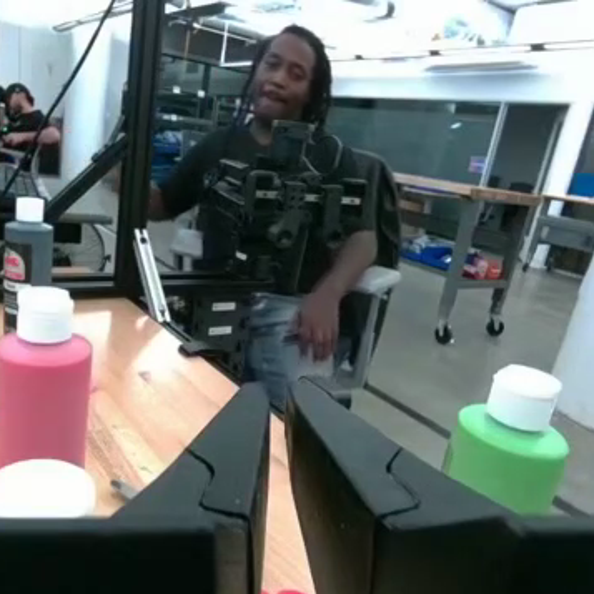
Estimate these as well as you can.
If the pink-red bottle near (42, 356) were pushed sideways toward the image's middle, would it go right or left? Right
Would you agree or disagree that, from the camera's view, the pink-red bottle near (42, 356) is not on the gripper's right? Agree
